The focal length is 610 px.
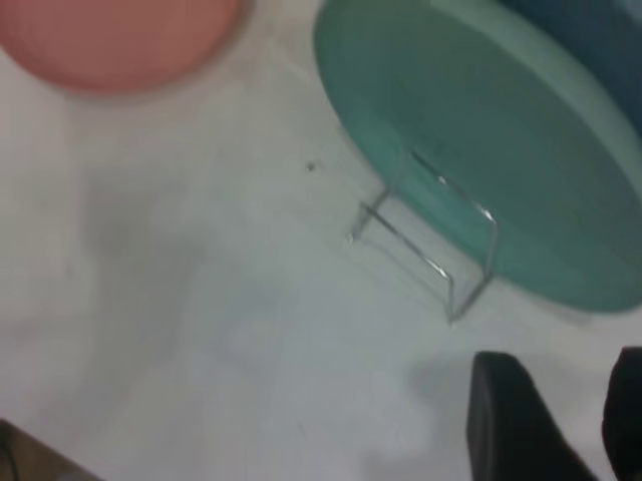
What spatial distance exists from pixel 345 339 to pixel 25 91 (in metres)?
0.305

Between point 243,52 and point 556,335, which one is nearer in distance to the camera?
point 556,335

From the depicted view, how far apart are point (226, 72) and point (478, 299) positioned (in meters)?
0.241

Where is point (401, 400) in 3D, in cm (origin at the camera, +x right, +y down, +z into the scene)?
(5.3, 9.7, 38.1)

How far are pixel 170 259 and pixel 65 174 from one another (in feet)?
0.340

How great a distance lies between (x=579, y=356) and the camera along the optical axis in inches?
14.76

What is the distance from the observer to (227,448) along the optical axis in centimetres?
38.8

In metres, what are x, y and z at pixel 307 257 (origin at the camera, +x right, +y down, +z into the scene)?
(-0.006, 0.008, 0.410)

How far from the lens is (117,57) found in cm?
45.5

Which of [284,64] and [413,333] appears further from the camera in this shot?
[284,64]

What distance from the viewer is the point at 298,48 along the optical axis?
1.460ft

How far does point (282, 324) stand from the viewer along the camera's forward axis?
1.318 feet

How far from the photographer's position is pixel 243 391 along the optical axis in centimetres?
39.5

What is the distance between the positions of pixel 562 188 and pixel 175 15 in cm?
31.7

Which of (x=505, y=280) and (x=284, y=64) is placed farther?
(x=284, y=64)

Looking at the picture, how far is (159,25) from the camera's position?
0.457 metres

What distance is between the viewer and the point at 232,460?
38.6 centimetres

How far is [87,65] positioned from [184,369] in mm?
237

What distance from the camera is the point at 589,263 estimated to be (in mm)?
303

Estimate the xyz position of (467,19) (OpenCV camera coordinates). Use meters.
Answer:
(0.053, -0.079, 0.215)

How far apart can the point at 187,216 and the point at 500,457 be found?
1.188 feet
